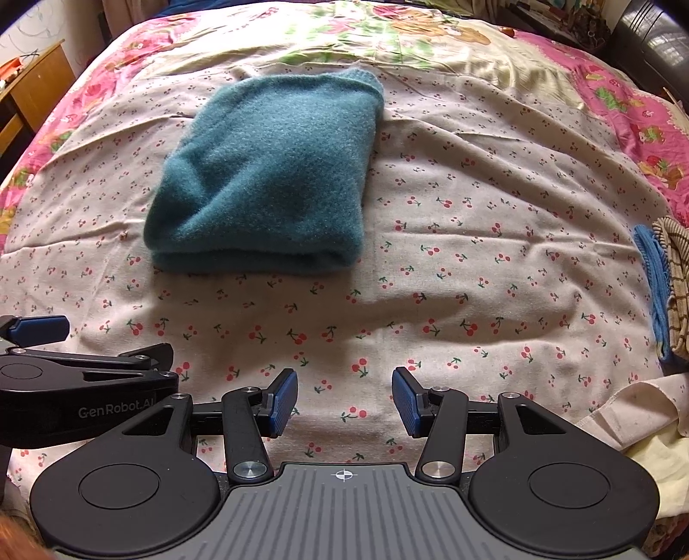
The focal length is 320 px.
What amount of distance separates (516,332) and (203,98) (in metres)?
0.540

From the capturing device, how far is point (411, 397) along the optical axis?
100 mm

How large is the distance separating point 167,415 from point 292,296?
212mm

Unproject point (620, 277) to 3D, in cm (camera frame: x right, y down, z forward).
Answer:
(35.0, -2.6, 29.7)

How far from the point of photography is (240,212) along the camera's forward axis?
0.807 ft

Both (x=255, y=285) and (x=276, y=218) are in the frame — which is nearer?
(x=276, y=218)

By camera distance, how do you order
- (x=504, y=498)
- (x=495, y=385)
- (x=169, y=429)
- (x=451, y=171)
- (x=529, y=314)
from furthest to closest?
(x=451, y=171) → (x=529, y=314) → (x=495, y=385) → (x=169, y=429) → (x=504, y=498)

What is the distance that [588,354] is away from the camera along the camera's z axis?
0.847 feet

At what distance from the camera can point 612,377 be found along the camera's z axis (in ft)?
0.789

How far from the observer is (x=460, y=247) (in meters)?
0.306

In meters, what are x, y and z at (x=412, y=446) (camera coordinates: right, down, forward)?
(0.050, 0.110, 0.220)

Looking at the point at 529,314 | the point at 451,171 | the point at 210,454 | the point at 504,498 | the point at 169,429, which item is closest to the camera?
the point at 504,498

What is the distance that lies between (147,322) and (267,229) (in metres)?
0.142

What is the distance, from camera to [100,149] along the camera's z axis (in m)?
0.355

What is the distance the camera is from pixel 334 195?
24.8cm

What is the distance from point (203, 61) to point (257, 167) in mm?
447

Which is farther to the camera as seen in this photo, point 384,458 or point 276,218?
point 276,218

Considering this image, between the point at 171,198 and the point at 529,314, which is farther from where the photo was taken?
the point at 529,314

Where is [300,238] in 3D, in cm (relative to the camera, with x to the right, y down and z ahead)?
(-3.5, -4.7, 24.8)

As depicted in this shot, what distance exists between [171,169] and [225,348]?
0.578 feet

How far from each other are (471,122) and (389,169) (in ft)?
0.621

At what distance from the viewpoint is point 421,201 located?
337mm

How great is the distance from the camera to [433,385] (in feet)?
0.800
